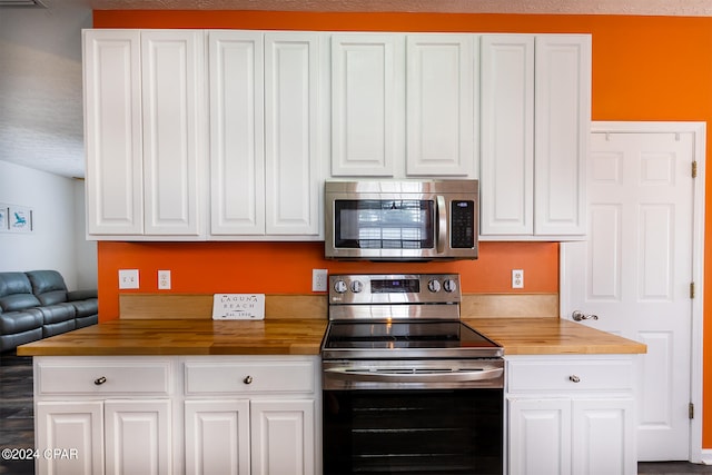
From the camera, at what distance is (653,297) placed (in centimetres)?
238

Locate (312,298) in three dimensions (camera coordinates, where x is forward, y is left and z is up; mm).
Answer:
(2285, 260, -362)

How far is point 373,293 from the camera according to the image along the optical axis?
2.21 metres

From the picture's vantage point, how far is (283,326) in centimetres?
204

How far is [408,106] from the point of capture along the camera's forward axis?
6.53 feet

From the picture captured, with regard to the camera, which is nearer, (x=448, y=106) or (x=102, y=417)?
(x=102, y=417)

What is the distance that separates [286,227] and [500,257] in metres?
1.28

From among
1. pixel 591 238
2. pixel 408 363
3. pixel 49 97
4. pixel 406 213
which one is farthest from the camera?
pixel 49 97

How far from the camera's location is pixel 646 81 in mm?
2340

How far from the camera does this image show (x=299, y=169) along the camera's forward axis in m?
1.98

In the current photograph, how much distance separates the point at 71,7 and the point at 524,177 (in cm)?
273

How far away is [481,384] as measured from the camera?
1.64 meters

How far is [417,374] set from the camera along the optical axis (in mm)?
1618

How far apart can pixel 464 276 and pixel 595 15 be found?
1.76 meters

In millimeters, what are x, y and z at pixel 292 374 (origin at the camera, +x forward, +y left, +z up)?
(1676, 277, -593)

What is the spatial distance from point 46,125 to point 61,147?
1068mm

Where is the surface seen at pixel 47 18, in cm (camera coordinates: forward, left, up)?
(237, 189, 134)

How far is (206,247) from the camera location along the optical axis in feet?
7.54

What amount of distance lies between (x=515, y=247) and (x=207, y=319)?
1875 mm

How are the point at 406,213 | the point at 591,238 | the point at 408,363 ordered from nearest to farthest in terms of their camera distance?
the point at 408,363
the point at 406,213
the point at 591,238

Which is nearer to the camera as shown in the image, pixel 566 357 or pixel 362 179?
pixel 566 357

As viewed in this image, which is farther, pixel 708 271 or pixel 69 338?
pixel 708 271

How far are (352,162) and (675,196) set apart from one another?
6.58 ft
